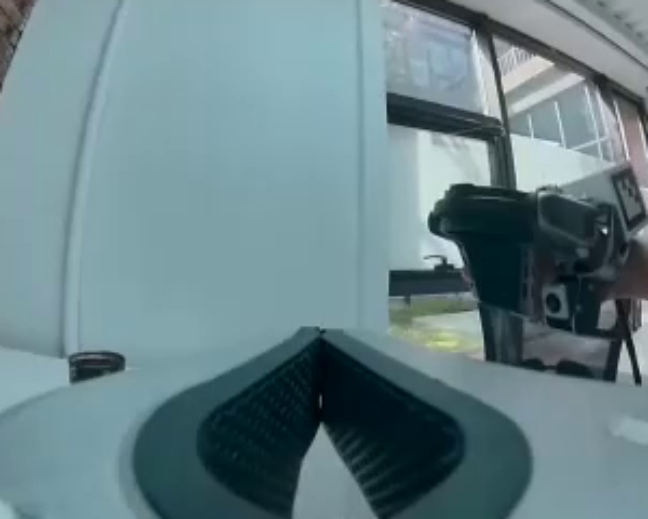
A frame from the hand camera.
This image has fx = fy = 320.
Pick the nearer of the spot at pixel column 143, row 340 and the spot at pixel column 433, row 254. Format: JSON
Answer:
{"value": "spot at pixel column 143, row 340"}
The spot at pixel column 249, row 256 is how far from the spot at pixel column 325, row 355? Give it in centimeters. Format: JSON
Answer:
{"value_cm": 90.9}
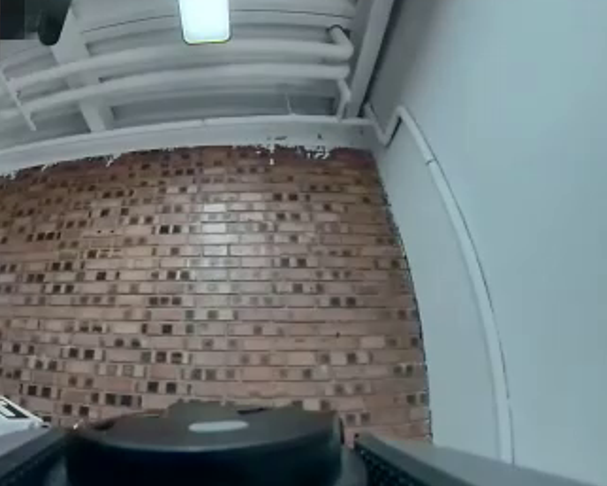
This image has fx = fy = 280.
Pick the nearer of the spot at pixel column 57, row 87 and the spot at pixel column 53, row 261. Format: JSON
Answer:
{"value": "spot at pixel column 53, row 261"}
The spot at pixel column 188, row 106 is how far from the spot at pixel column 379, row 345? Give it in centimeters. Format: JSON
Answer:
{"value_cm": 182.5}
